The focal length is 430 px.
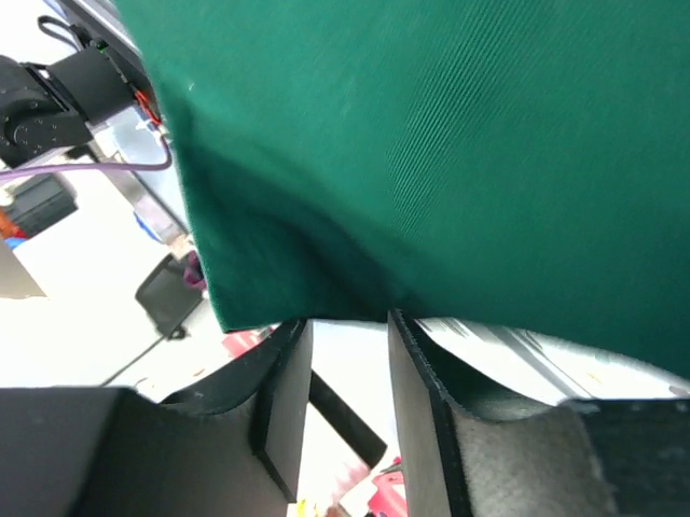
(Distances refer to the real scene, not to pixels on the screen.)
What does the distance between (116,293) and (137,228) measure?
0.386m

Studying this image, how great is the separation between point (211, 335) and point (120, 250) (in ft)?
2.489

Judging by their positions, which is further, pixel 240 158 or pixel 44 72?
pixel 44 72

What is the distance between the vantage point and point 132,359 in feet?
7.469

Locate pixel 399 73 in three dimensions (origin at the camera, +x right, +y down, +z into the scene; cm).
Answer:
(1.1, -4.4, 9.7)

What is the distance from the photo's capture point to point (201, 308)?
2.334 m

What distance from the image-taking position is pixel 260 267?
0.139m

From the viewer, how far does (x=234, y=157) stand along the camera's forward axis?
0.413ft

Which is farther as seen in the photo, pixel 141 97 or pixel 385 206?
pixel 141 97

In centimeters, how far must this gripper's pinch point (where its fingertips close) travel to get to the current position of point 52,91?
40.2

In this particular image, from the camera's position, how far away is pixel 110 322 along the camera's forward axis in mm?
2329

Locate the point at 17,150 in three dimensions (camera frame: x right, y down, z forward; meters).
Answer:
(-0.298, -0.102, 0.372)

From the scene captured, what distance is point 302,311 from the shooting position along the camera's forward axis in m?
0.144

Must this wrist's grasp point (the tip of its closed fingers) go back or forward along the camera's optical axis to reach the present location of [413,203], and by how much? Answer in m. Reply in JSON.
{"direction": "back", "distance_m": 0.032}

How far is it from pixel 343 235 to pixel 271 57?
2.17 inches

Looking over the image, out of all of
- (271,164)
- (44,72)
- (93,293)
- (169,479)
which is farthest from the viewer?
(93,293)

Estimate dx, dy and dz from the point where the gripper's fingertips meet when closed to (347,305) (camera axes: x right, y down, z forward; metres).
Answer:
(-0.001, -0.003, 0.005)

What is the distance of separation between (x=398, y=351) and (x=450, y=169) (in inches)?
2.03

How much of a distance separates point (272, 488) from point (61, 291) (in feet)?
9.242

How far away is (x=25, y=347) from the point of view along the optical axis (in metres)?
2.252

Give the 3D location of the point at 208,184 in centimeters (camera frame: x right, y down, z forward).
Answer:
(-4.5, -2.5, 13.1)

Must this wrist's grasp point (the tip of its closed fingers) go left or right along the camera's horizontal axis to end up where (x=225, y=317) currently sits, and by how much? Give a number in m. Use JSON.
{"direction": "left", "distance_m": 0.040}

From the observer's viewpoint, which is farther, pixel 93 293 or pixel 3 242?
pixel 93 293

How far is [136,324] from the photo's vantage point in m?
2.335

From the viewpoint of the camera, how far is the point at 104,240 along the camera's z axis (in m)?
2.455

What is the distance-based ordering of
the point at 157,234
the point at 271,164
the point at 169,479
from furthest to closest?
the point at 157,234
the point at 271,164
the point at 169,479

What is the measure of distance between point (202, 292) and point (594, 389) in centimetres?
219.1
